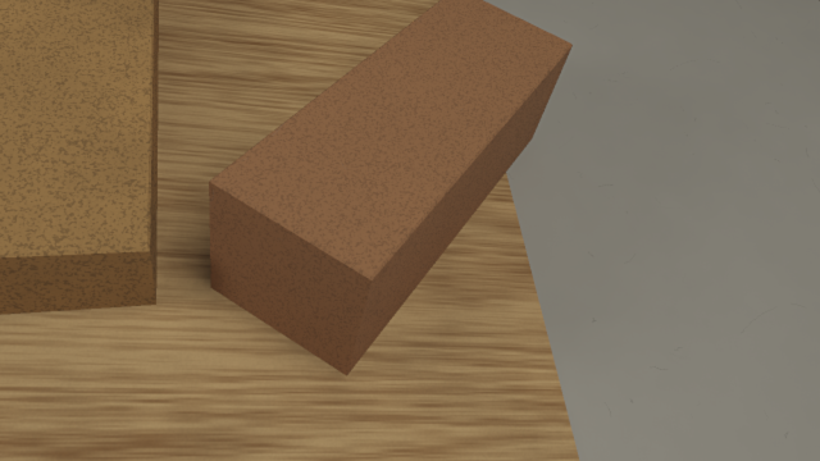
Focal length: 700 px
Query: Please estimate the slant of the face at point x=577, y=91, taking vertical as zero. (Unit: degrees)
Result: 90
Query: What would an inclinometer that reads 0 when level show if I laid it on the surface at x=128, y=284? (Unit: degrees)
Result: 90
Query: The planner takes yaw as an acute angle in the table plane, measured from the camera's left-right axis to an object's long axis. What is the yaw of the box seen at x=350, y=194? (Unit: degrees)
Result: 59
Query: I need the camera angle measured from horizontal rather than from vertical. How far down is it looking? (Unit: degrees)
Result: 47
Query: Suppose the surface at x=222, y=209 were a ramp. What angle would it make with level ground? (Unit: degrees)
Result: 90
